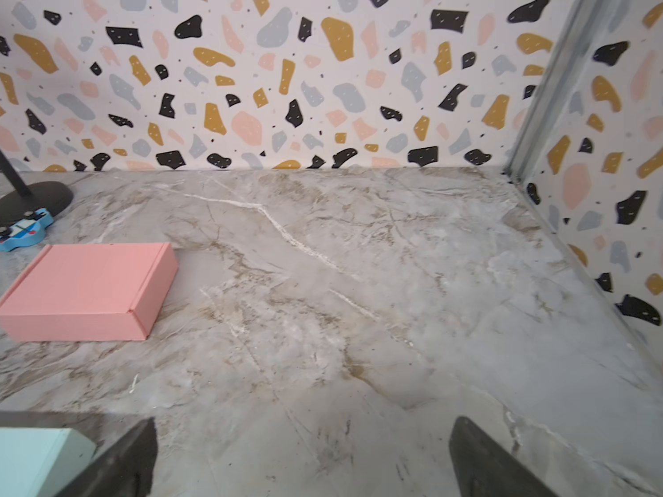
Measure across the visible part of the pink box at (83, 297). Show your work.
Physical size ≈ 11.3 cm
Endpoints: (83, 244), (84, 340)
Apparent size = √((84 − 83)² + (340 − 244)²) = 96 px
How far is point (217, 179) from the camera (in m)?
0.55
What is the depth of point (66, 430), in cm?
22.6
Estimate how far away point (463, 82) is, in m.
0.49
